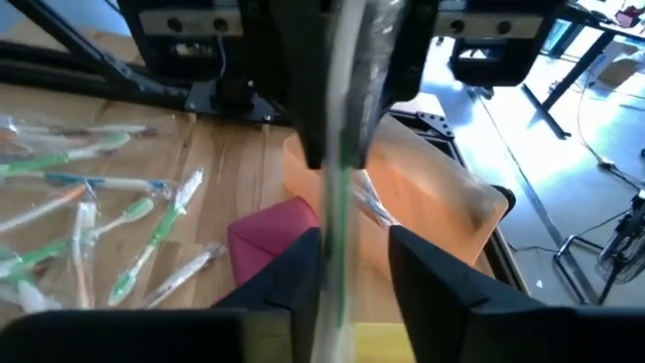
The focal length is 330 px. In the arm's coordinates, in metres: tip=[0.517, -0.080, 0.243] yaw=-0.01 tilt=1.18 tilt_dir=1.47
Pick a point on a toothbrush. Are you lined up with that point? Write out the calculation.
Toothbrush: pixel (338, 202)
Spot straight below the gripper: below the image
Gap right in the image ≈ -0.011 m
Gap up in the image ≈ -0.001 m
Image right, in the arm's axes = (cos(yaw), sin(yaw)) = (cos(-0.01), sin(-0.01)) = (1.000, -0.010)
Image up, in the arm's axes = (-sin(yaw), cos(yaw)) = (0.010, 1.000)
Move = gap right * image right + gap up * image up = -0.011 * (1.000, -0.010) + (-0.001) * (0.010, 1.000) = (-0.011, -0.001) m
New position = tip + move = (0.517, -0.080) + (-0.011, -0.001) = (0.506, -0.081) m
Distance to move = sqrt((-0.011)^2 + (-0.001)^2) = 0.011 m
Lined up (within 0.02 m)? 0.011 < 0.02, so yes
